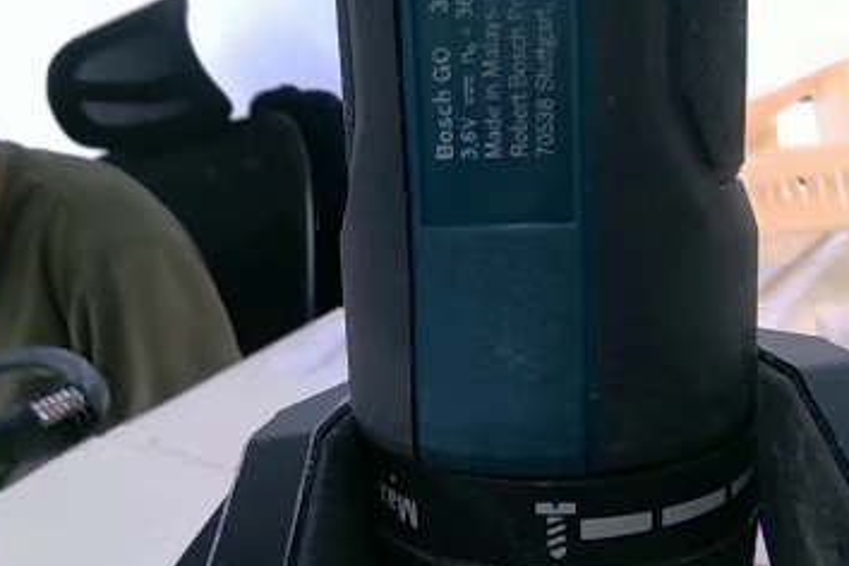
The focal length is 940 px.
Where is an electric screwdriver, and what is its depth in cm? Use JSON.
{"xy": [552, 238], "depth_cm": 7.2}
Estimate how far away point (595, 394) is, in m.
0.075
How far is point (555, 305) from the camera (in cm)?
7.4
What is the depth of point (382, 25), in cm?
7.3
